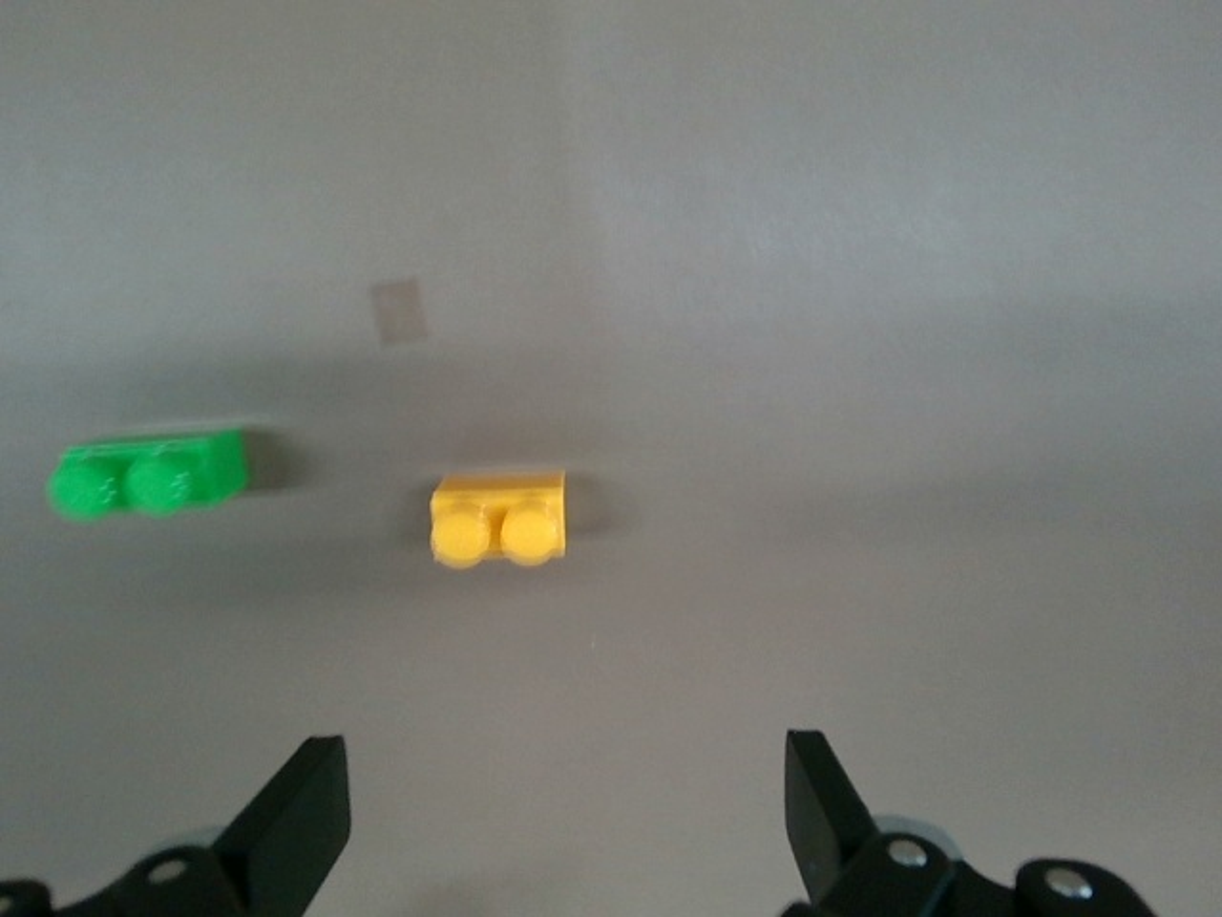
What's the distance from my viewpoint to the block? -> About 35.5 cm
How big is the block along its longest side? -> About 6.3 cm
